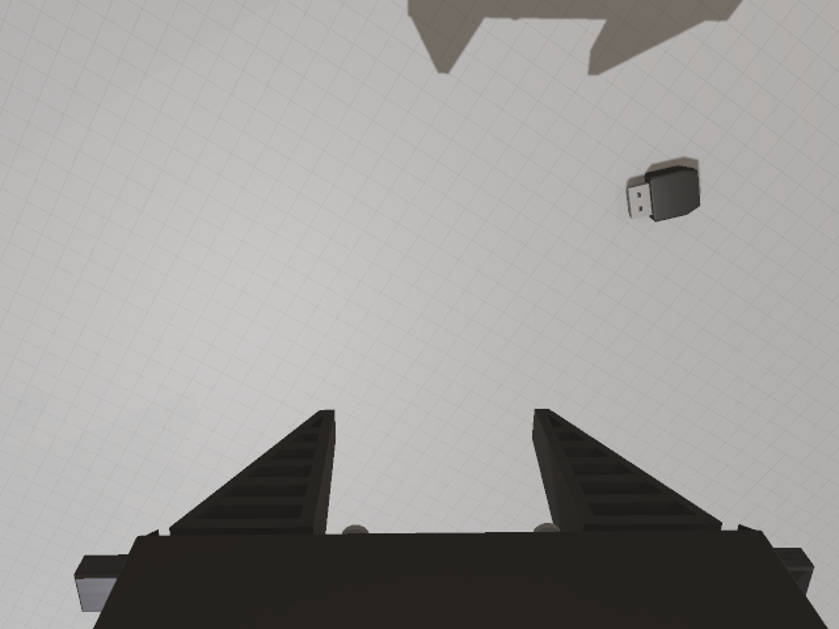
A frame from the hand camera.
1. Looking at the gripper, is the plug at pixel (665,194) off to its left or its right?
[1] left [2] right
2
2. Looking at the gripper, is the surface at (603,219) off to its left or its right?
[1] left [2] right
2
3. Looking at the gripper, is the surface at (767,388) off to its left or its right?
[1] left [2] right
2
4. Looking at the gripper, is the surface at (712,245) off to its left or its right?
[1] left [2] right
2
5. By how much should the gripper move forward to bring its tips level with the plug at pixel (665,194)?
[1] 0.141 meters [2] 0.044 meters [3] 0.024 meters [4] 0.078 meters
1
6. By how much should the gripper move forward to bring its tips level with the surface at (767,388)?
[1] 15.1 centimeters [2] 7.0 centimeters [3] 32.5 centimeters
1
